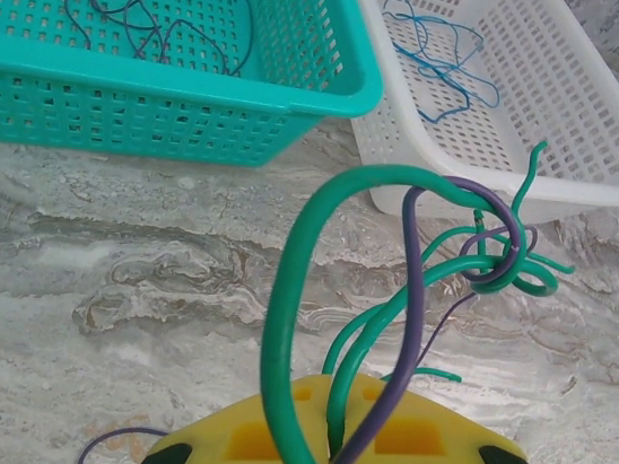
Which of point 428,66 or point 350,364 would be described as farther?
point 428,66

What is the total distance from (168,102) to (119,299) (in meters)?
0.109

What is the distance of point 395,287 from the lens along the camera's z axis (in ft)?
1.042

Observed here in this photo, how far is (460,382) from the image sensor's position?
0.978 ft

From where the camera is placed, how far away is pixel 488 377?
309 mm

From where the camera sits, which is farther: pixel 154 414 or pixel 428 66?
pixel 428 66

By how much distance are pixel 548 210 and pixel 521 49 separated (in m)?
0.214

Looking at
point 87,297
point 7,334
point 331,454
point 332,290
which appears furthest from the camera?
point 332,290

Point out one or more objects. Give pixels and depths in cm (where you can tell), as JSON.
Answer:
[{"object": "thin blue wire", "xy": [441, 58]}, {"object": "small knot", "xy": [497, 261]}, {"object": "teal perforated plastic basket", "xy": [130, 107], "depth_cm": 22.6}, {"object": "thin green wire", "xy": [281, 335]}, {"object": "thin purple wire", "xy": [410, 300]}, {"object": "white perforated plastic basket", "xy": [593, 98], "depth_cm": 39.0}]

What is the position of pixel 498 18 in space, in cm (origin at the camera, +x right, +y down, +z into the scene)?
(21.2, -23.9, 48.4)

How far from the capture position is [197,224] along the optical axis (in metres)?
0.283

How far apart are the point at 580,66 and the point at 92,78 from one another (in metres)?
0.420

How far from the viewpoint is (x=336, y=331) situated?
0.283m

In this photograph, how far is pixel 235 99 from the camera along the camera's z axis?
0.665ft

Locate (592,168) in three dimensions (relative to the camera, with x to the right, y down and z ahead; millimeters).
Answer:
(251, -56, 381)

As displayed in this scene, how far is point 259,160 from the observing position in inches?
12.10

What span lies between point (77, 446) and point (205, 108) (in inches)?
6.82

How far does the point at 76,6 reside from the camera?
327mm
